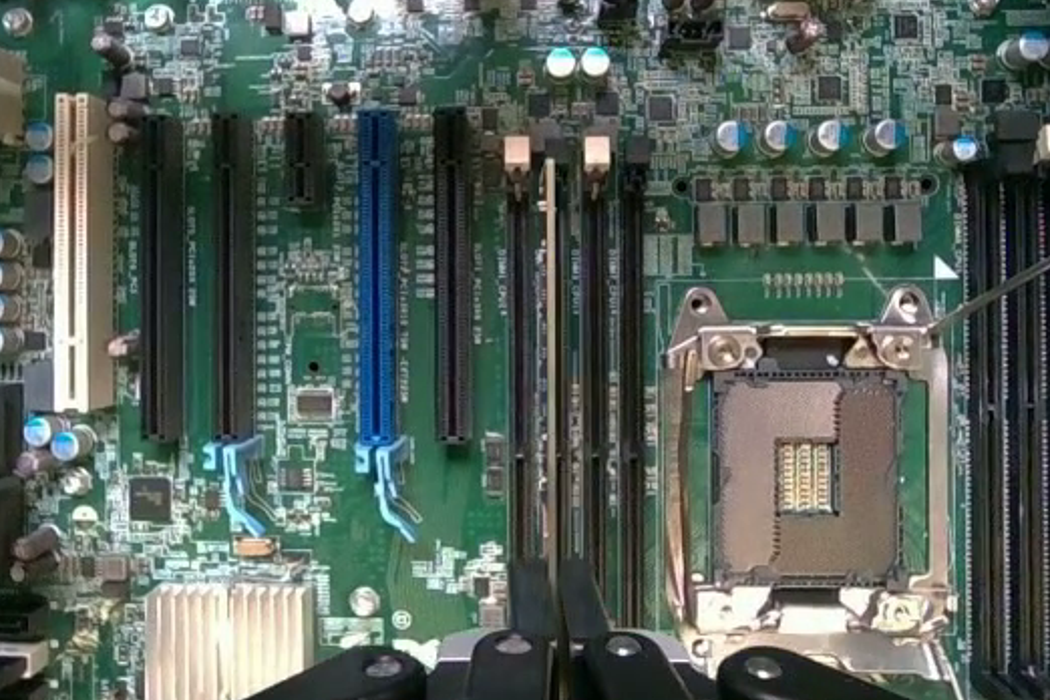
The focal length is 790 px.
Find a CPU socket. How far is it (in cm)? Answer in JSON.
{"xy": [809, 471], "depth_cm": 21.6}
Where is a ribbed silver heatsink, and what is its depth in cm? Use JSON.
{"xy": [232, 642], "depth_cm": 21.6}
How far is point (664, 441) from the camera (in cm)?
21.7
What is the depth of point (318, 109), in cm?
22.4
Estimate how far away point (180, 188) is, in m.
0.22
